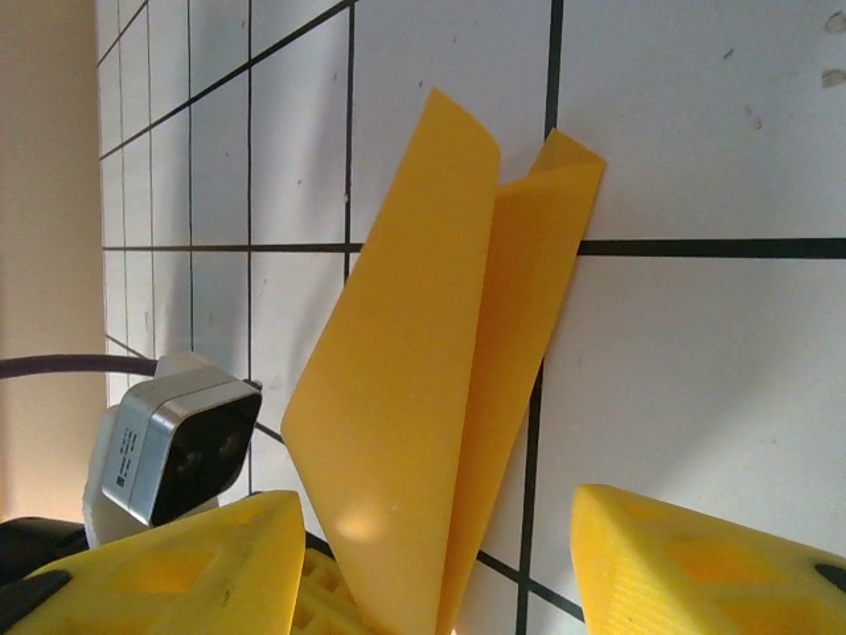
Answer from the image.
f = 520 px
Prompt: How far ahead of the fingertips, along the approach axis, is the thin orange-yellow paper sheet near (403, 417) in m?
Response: About 0.043 m

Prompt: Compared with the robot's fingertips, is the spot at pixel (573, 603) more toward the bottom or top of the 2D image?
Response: Bottom

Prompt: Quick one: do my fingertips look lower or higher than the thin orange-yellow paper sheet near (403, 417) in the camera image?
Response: Lower

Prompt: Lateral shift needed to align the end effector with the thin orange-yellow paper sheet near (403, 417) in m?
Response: 0.007 m to the left

